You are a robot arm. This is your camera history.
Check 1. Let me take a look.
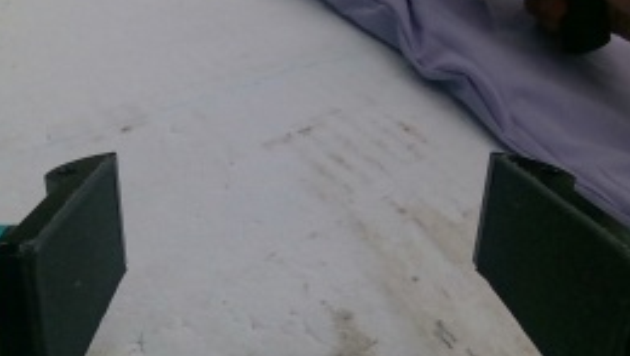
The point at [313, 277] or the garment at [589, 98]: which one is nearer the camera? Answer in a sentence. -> It's the point at [313, 277].
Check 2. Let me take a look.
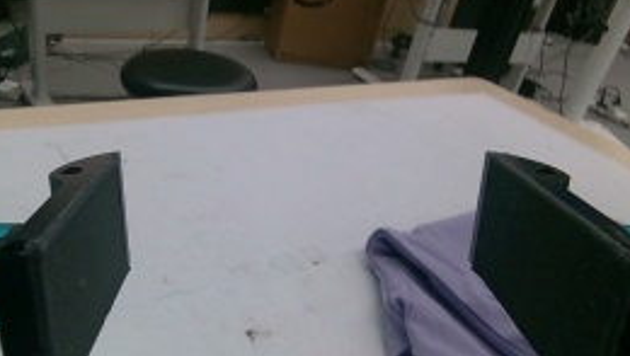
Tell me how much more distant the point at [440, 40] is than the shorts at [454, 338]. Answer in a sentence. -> That's about 2.112 m.
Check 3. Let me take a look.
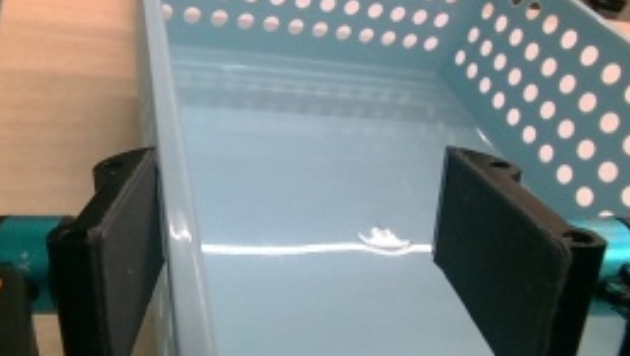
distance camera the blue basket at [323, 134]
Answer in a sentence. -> The depth is 0.282 m.
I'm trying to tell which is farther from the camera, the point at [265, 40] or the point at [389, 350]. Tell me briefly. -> Looks like the point at [265, 40].
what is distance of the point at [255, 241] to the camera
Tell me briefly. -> Roughly 0.215 m from the viewpoint.
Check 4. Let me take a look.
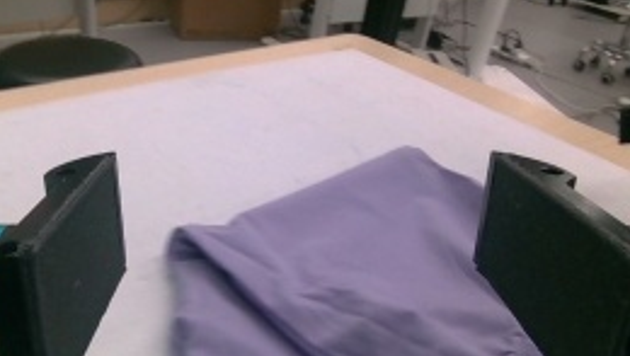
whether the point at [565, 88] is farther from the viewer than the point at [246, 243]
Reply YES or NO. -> YES
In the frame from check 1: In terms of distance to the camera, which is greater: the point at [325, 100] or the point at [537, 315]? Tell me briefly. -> The point at [325, 100].
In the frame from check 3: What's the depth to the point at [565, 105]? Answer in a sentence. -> That's 0.276 m.
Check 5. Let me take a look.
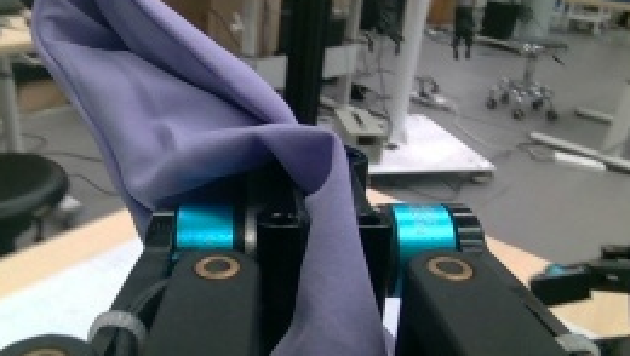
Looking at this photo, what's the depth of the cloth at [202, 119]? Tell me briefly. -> About 0.116 m from the camera.
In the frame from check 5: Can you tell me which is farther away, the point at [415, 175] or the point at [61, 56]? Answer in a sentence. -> My answer is the point at [415, 175].
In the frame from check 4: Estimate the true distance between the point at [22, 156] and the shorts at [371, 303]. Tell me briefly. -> roughly 0.250 m
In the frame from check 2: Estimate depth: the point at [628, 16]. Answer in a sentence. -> Its depth is about 2.085 m.
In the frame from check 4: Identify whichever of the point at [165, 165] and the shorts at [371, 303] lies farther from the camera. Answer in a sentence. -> It would be the point at [165, 165].
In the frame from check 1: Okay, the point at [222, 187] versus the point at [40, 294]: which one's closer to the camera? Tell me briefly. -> Should be the point at [40, 294].
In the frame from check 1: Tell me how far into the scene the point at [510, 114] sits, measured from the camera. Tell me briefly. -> Roughly 0.254 m from the viewpoint.
